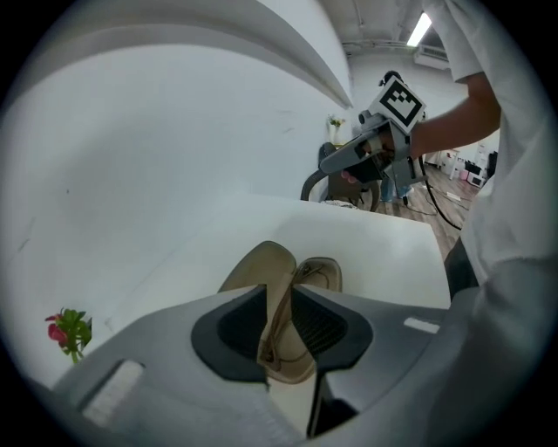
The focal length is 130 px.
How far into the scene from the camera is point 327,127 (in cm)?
132.6

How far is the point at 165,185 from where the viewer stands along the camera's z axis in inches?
10.41

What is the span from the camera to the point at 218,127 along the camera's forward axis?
0.346 m

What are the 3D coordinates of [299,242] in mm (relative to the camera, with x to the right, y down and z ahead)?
(42, 43, 272)

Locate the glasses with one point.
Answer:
(307, 271)

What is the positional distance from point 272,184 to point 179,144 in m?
0.455

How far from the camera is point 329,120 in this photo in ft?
4.159

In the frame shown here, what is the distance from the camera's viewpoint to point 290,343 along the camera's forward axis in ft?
0.434

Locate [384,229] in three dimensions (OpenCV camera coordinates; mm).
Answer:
(236, 17, 251)

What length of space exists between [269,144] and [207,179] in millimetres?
365

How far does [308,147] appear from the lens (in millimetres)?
958

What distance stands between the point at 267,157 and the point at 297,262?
1.695 ft

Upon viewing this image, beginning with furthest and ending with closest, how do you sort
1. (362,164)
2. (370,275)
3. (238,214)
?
(238,214), (362,164), (370,275)

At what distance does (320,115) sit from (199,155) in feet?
4.366

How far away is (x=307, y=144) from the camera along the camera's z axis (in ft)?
3.081

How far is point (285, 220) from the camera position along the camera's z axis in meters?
0.338

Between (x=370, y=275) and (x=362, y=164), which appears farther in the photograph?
(x=362, y=164)

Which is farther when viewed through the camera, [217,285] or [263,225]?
[263,225]
